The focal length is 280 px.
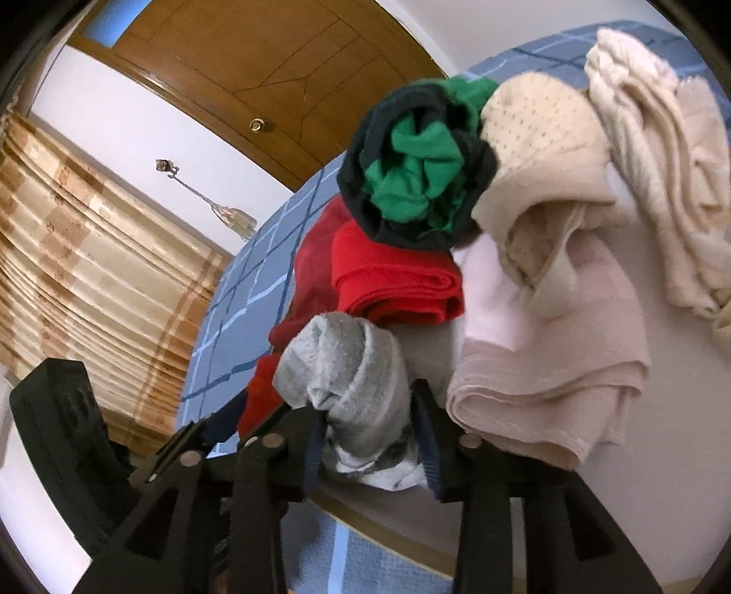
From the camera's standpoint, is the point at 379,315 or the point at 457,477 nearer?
the point at 457,477

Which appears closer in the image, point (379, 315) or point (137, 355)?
point (379, 315)

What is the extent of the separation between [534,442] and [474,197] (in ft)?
0.279

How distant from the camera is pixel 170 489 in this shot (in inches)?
2.00

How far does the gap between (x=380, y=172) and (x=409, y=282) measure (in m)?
0.048

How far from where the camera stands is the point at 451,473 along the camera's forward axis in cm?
6.6

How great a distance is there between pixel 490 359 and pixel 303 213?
0.385 m

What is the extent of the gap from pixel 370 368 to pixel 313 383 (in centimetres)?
2.1

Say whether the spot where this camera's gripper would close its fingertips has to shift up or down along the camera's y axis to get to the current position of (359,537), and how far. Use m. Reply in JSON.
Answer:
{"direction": "down", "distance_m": 0.080}

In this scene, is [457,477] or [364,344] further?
[364,344]

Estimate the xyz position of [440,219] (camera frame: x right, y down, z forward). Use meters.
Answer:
(0.028, -0.038, 0.103)

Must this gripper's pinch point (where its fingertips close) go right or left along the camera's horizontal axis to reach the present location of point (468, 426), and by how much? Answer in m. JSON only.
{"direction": "right", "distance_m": 0.033}

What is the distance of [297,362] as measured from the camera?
4.16 inches

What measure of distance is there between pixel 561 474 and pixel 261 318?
0.325m

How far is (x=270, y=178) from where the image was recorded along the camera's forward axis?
1082 millimetres

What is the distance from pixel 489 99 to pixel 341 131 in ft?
3.811

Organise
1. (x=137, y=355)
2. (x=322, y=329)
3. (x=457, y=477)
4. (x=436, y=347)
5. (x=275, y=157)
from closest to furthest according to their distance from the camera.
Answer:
(x=457, y=477) < (x=322, y=329) < (x=436, y=347) < (x=275, y=157) < (x=137, y=355)

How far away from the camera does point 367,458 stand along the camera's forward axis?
9.5cm

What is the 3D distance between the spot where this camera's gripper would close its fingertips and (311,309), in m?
0.059

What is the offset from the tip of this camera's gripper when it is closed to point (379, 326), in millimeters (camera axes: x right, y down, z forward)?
(4, -31, 1)

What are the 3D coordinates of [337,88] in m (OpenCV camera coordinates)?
(-0.128, -0.944, 0.882)

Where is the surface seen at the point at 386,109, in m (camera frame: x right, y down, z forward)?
(0.005, -0.063, 0.069)

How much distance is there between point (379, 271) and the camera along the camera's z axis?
0.384 feet

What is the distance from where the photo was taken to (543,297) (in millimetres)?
74

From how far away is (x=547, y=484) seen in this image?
0.055 metres

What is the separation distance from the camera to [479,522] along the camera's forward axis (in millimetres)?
47

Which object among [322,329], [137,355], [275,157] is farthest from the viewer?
[137,355]
